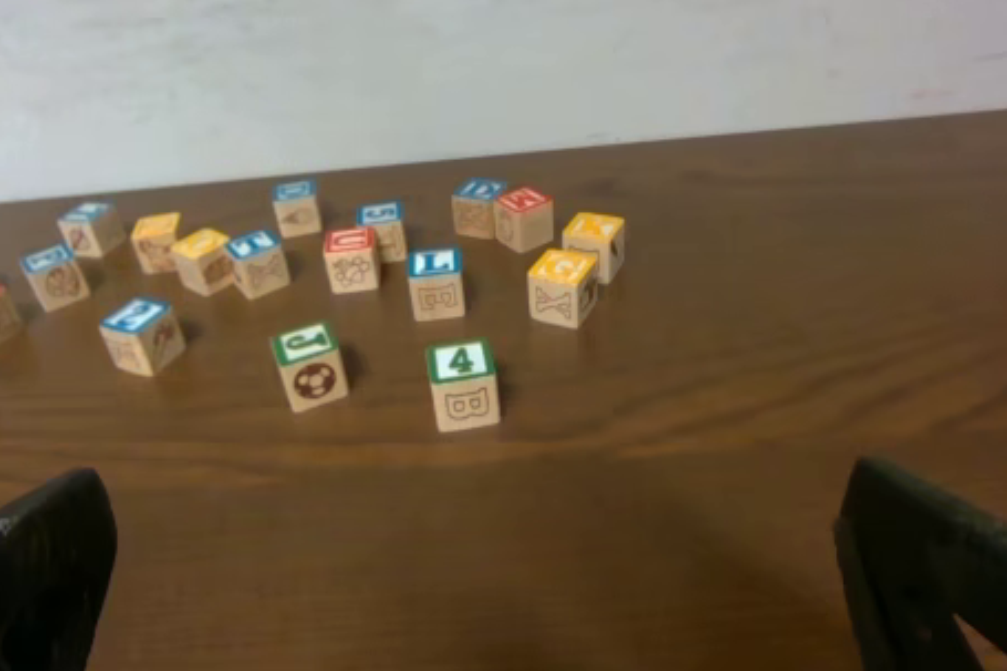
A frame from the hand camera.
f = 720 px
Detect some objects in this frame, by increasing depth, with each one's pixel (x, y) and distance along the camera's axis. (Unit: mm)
1. wooden alphabet block: [463, 382]; 327 mm
2. wooden alphabet block: [310, 368]; 356 mm
3. wooden alphabet block: [563, 286]; 387 mm
4. wooden alphabet block: [144, 335]; 391 mm
5. wooden alphabet block: [437, 288]; 408 mm
6. wooden alphabet block: [353, 262]; 443 mm
7. wooden alphabet block: [260, 264]; 451 mm
8. wooden alphabet block: [202, 264]; 457 mm
9. wooden alphabet block: [523, 215]; 459 mm
10. wooden alphabet block: [54, 275]; 463 mm
11. wooden alphabet block: [386, 220]; 468 mm
12. wooden alphabet block: [472, 204]; 484 mm
13. wooden alphabet block: [151, 240]; 485 mm
14. wooden alphabet block: [295, 204]; 515 mm

